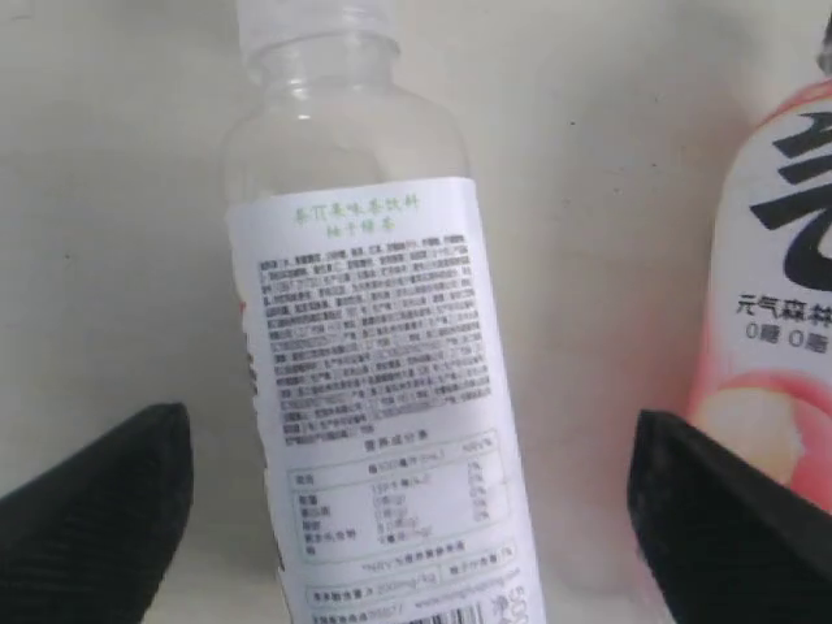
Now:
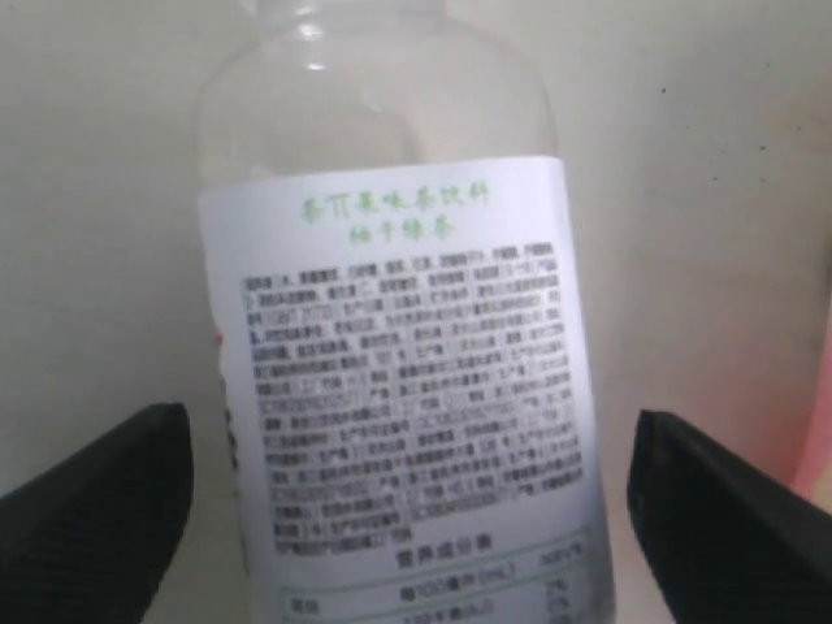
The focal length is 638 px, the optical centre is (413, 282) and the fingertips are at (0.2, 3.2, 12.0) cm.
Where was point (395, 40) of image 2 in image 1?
[363, 97]
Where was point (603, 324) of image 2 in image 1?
[528, 303]
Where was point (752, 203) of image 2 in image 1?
[646, 208]
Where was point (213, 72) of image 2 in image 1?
[230, 125]
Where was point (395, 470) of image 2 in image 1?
[361, 386]
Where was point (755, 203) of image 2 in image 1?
[649, 208]
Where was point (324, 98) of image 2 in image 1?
[311, 141]
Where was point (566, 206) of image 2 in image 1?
[476, 211]
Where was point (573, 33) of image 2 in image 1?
[498, 84]
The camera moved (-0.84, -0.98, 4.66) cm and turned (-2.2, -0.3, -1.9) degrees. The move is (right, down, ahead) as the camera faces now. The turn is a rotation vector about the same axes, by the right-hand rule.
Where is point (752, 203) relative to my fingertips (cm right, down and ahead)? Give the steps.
Same point in image 1: (646, 208)
Lens distortion: small
Without the rotation = (646, 208) rotated by (2.2, 0.3, 1.9) degrees = (654, 191)
Parallax in x = 654 - 752 = -98 px
Pixels from centre = 654 - 413 = 241 px
Depth = (focal length * move right - pixels from centre * move ahead) / parallax = (638 * (-0.84) - 241 * 4.66) / (-98) = (-535.92 - 1123.06) / (-98) = -1658.98 / (-98) = 16.9 cm
Right of the camera = (x - centre x) * depth / focal length = (752 - 413) * 16.9 / 638 = 9.0 cm
Down from the camera = (y - centre y) * depth / focal length = (203 - 282) * 16.9 / 638 = -2.1 cm
From the fingertips = (right, down, depth) - fingertips = (9.0, -2.1, 16.9) - (0.2, 3.2, 12.0) = (8.8, -5.3, 4.9) cm
Would the fingertips close on that exact spot? no
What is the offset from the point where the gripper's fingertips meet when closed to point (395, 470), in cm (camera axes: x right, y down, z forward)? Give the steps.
Same point in image 1: (361, 386)
Lens distortion: small
Without the rotation = (361, 386) rotated by (2.2, 0.3, 1.9) degrees = (362, 359)
Parallax in y = 359 - 470 = -111 px
Pixels from centre = 359 - 282 = 77 px
Depth = (focal length * move down - pixels from centre * move ahead) / parallax = (638 * (-0.98) - 77 * 4.66) / (-111) = (-625.24 - 358.82) / (-111) = -984.06 / (-111) = 8.9 cm
Right of the camera = (x - centre x) * depth / focal length = (395 - 413) * 8.9 / 638 = -0.3 cm
Down from the camera = (y - centre y) * depth / focal length = (470 - 282) * 8.9 / 638 = 2.6 cm
From the fingertips = (right, down, depth) - fingertips = (-0.3, 2.6, 8.9) - (0.2, 3.2, 12.0) = (-0.5, -0.6, -3.1) cm
Would the fingertips close on that exact spot? maybe
